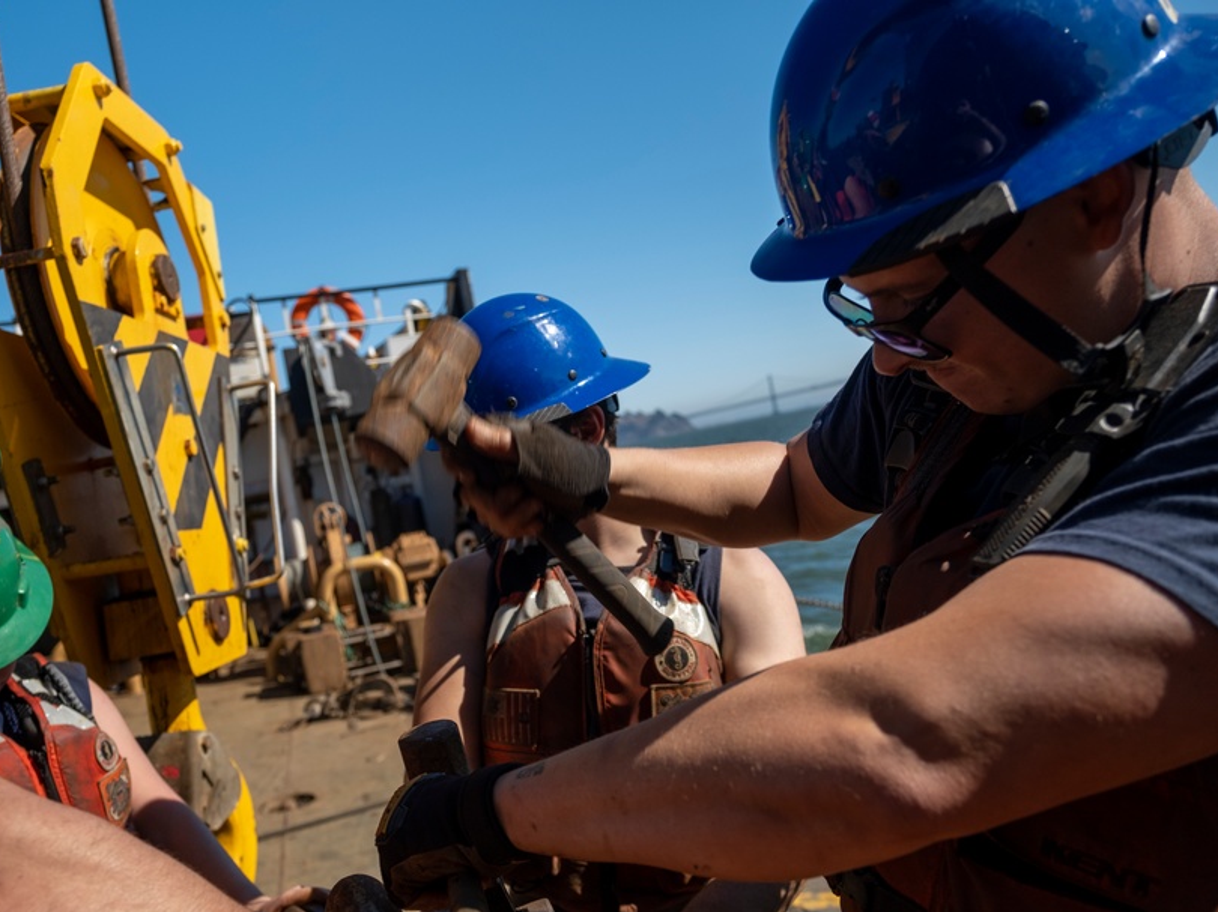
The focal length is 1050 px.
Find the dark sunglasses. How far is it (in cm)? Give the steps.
Location: (924, 311)
Edges: (857, 334), (1020, 226)
Size in pixels = sqrt((1020 - 857)**2 + (334 - 226)**2) = 196 px
Actual size ~ 16.2 cm
Distance from the camera = focal length * actual size / size in pixels = 1050 * 16.2 / 196 = 86.8 cm
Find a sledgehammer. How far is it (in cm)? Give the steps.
Location: (445, 416)
Edges: (394, 365), (665, 648)
Size in pixels = sqrt((665 - 394)**2 + (648 - 365)**2) = 392 px
Actual size ~ 38.7 cm
Distance from the camera = focal length * actual size / size in pixels = 1050 * 38.7 / 392 = 103.7 cm
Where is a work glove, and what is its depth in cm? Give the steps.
Location: (442, 833)
Edges: (379, 873), (519, 765)
Size in pixels = sqrt((519 - 379)**2 + (873 - 765)**2) = 177 px
Actual size ~ 16.0 cm
Distance from the camera = focal length * actual size / size in pixels = 1050 * 16.0 / 177 = 94.9 cm
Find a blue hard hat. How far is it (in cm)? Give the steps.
Location: (540, 359)
Edges: (462, 320), (636, 382)
Size in pixels = sqrt((636 - 462)**2 + (382 - 320)**2) = 185 px
Actual size ~ 25.8 cm
Distance from the camera = focal length * actual size / size in pixels = 1050 * 25.8 / 185 = 146.4 cm
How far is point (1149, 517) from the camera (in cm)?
68.1
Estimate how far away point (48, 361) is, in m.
1.90
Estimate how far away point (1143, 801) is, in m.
0.76
